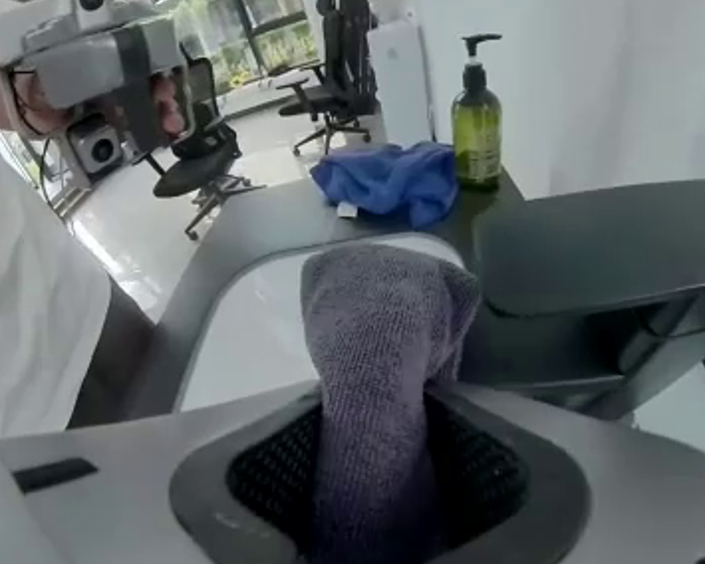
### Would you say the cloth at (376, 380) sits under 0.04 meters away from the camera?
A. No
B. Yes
A

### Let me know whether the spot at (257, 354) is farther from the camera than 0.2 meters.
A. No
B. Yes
B

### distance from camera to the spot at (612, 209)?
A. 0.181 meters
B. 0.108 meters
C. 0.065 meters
C

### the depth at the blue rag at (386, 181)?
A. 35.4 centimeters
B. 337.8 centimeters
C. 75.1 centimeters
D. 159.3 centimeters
A

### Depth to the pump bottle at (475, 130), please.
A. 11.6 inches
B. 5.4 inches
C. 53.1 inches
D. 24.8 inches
A

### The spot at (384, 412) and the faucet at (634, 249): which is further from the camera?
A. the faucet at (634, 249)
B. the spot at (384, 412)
B

